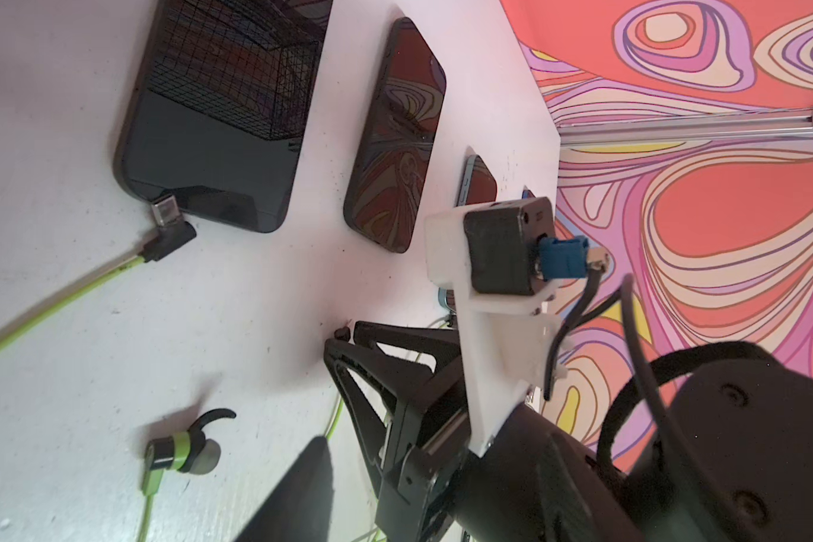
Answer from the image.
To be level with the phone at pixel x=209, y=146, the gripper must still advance 0.096 meters.
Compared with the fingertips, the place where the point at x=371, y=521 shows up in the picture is lower.
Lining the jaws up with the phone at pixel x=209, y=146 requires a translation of 0.091 meters left and 0.045 meters up.
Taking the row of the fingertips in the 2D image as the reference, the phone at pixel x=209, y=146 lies above it.
